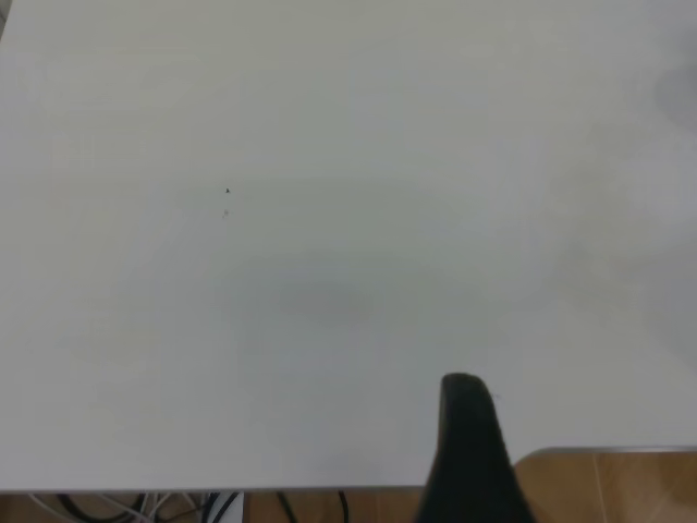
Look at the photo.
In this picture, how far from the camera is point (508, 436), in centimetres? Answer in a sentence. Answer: Point (508, 436) sits 47.2 centimetres from the camera.
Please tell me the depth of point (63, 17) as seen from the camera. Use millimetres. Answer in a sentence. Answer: The distance between the lens and point (63, 17) is 628 millimetres.
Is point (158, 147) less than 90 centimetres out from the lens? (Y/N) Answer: Y.
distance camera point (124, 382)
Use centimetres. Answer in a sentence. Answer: From the viewpoint of this photo, point (124, 382) is 48.1 centimetres away.
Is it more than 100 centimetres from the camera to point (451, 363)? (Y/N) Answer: N.
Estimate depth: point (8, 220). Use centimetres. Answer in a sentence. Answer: The depth of point (8, 220) is 53.5 centimetres.
